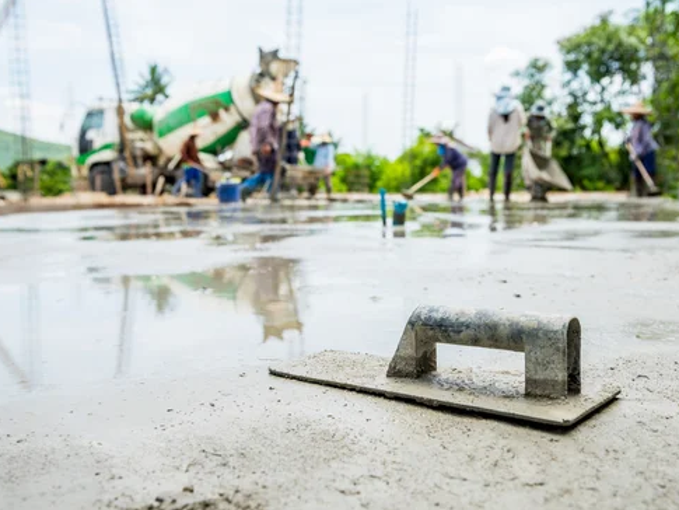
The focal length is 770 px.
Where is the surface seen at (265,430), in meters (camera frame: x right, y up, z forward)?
(-0.21, -0.50, 2.20)

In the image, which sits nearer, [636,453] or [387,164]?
[636,453]

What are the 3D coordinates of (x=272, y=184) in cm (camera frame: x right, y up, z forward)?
(-185, 195, 2139)

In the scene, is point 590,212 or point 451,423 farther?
point 590,212

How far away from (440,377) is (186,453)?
938 mm

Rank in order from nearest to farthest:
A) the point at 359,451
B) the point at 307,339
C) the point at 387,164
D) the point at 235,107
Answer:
the point at 359,451 → the point at 307,339 → the point at 235,107 → the point at 387,164

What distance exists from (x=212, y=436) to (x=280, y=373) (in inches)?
24.0

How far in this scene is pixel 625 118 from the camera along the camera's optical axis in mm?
25677

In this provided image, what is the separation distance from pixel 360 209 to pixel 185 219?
177 inches

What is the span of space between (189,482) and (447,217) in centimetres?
1080

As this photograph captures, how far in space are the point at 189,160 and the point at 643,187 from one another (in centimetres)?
1288

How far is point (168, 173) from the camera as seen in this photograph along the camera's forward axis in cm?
2898

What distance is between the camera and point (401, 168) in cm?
4166

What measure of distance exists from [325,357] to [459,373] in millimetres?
540

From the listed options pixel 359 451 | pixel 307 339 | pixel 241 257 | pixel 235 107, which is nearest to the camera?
pixel 359 451

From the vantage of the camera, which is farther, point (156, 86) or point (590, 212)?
point (156, 86)

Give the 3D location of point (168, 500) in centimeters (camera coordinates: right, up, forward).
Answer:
(-38, -55, 175)

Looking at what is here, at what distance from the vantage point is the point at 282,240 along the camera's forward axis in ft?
27.9

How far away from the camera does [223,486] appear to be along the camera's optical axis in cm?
182

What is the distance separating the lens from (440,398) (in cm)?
235

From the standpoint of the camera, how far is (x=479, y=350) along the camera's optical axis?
316cm

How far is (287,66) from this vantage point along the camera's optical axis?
2224cm

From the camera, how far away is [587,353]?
3.02m
